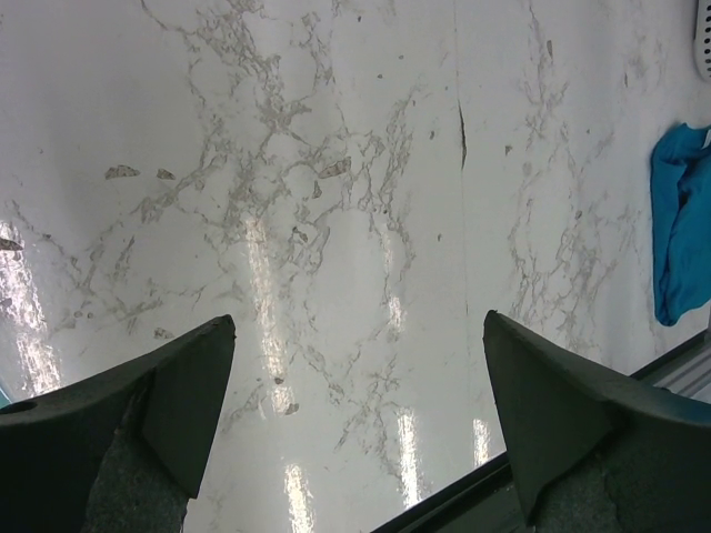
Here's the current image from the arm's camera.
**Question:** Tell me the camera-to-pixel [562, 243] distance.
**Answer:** 434 millimetres

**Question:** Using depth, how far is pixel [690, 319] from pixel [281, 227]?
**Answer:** 648 millimetres

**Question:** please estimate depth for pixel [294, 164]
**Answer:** 274 millimetres

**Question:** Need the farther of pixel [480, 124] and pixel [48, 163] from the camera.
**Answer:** Pixel [480, 124]

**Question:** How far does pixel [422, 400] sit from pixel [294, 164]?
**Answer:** 221 millimetres

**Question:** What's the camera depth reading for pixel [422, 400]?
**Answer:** 368 millimetres

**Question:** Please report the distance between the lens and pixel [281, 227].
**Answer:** 276 millimetres

